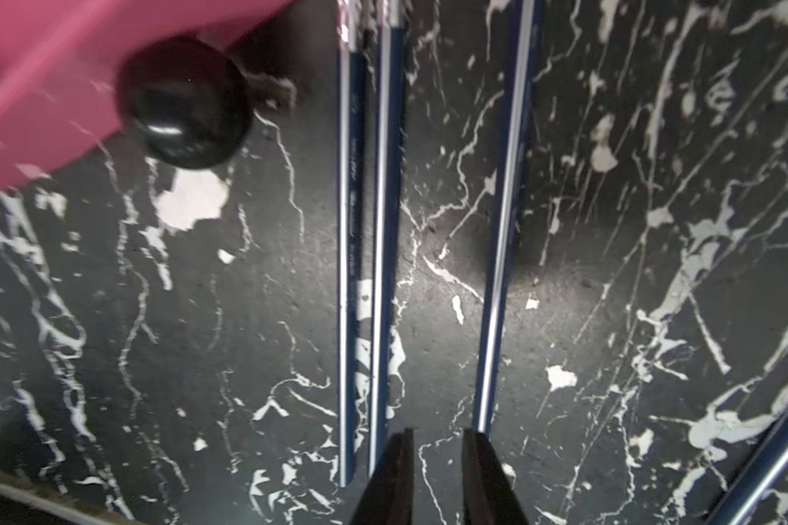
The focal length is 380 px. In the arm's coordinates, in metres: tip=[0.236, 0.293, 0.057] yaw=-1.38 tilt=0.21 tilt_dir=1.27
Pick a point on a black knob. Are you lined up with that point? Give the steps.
Black knob: pixel (182, 86)
Where the gripper would land: (465, 340)
Gap right in the image ≈ -0.066 m
Gap up in the image ≈ 0.081 m
Image right, in the arm's axes = (cos(yaw), sin(yaw)) = (cos(-1.38), sin(-1.38)) = (0.190, -0.982)
Image up, in the arm's axes = (-sin(yaw), cos(yaw)) = (0.982, 0.190)
Move = gap right × image right + gap up × image up = -0.066 × (0.190, -0.982) + 0.081 × (0.982, 0.190) = (0.067, 0.080) m
Goal = tip + move = (0.236, 0.293) + (0.067, 0.080) = (0.303, 0.373) m
Length of the move = √(0.067² + 0.080²) = 0.104 m
Lined up (within 0.02 m)? 0.104 ≥ 0.02, so no
